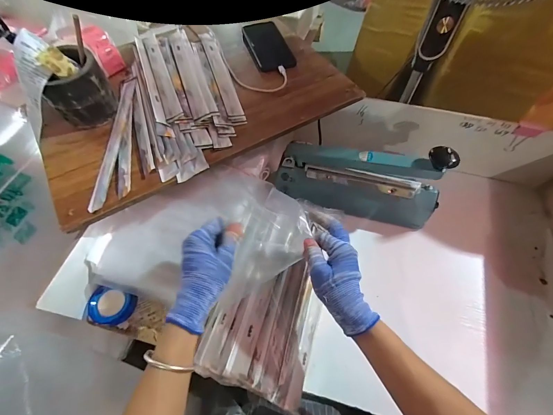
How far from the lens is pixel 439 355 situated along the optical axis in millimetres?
443

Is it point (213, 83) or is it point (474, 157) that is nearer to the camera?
point (213, 83)

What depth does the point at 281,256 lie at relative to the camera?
1.501 feet

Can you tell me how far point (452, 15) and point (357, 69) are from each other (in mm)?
887

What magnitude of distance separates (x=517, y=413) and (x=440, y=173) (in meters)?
0.390

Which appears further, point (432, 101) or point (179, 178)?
point (432, 101)

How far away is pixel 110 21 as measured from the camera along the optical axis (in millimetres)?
947

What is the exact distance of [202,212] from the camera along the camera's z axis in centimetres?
49.6

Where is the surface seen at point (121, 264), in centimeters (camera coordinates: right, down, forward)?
(-25.5, 9.4, 45.3)

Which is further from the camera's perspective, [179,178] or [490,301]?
[490,301]

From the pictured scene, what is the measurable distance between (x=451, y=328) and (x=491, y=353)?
0.266 feet

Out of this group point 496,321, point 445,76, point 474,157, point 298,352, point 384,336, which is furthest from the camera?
point 445,76

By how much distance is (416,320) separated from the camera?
0.469 metres

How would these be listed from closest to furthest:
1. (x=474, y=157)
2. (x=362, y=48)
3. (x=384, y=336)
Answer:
(x=384, y=336), (x=474, y=157), (x=362, y=48)

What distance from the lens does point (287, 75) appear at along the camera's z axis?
1.818 feet

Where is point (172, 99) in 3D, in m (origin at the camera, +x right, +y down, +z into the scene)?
(-0.180, -0.189, 0.479)

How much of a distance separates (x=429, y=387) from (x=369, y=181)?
1.106ft

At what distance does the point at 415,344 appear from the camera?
45.5 centimetres

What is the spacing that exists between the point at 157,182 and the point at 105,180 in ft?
0.247

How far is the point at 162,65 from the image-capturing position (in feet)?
1.760

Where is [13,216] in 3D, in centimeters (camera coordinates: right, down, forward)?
(-67.7, 2.2, 70.9)

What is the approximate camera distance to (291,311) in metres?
0.426

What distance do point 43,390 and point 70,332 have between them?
0.340m
